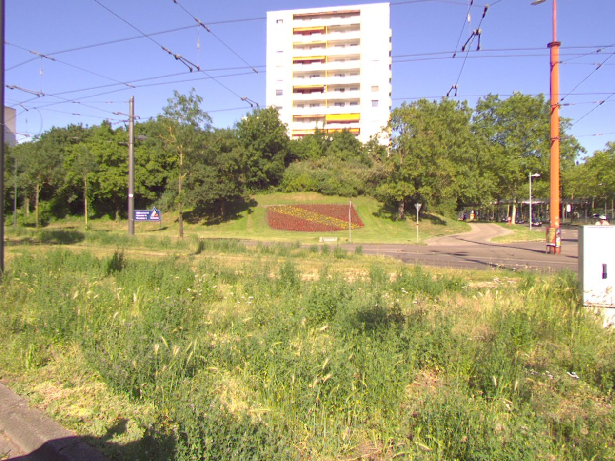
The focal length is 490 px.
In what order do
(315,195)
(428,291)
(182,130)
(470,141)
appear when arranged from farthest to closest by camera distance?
(470,141) > (315,195) > (182,130) > (428,291)

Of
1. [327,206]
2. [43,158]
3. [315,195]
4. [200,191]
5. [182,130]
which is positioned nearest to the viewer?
[182,130]

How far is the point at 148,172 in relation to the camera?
53.8m

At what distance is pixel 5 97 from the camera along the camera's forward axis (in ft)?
23.1

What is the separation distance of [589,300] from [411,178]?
38112 mm

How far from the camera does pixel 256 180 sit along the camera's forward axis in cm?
5278

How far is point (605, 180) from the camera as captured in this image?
6584 centimetres

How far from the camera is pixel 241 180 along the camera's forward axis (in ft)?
181

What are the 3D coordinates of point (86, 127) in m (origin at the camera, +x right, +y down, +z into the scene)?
(-29.72, -13.40, 63.94)

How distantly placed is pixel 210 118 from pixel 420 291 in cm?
1843

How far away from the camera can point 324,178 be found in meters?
53.4

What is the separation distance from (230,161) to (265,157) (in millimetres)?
9502

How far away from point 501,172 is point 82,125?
5819cm

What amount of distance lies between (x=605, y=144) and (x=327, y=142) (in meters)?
39.1

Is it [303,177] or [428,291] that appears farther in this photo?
[303,177]

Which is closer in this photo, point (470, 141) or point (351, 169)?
point (351, 169)

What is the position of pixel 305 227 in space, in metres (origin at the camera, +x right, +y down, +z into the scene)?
(-0.20, -0.26, 43.92)

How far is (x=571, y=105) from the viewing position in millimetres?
23453

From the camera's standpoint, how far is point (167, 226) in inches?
1951

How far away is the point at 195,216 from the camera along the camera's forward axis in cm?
5053

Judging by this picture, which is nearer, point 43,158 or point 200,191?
point 43,158

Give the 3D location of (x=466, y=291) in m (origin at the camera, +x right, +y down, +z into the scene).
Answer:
(3.17, 1.16, 9.85)

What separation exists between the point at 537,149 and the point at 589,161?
52.8ft
